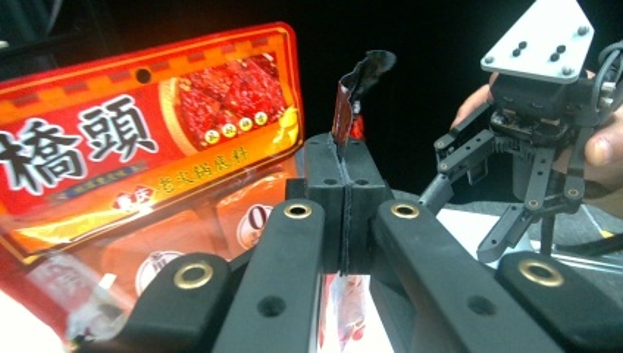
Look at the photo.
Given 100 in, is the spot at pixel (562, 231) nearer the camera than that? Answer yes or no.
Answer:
yes
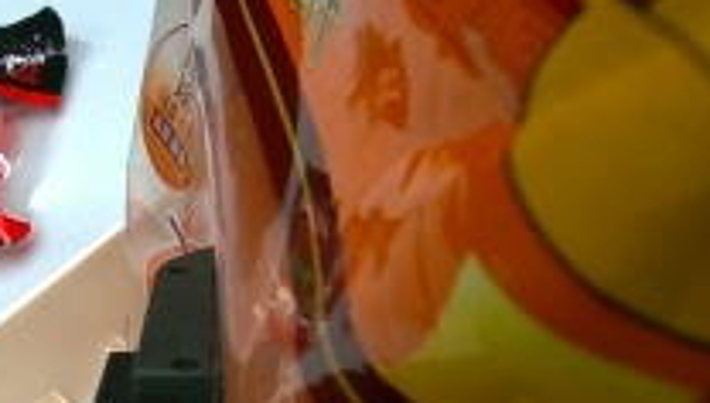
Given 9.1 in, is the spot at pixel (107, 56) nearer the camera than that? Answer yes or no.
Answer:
no
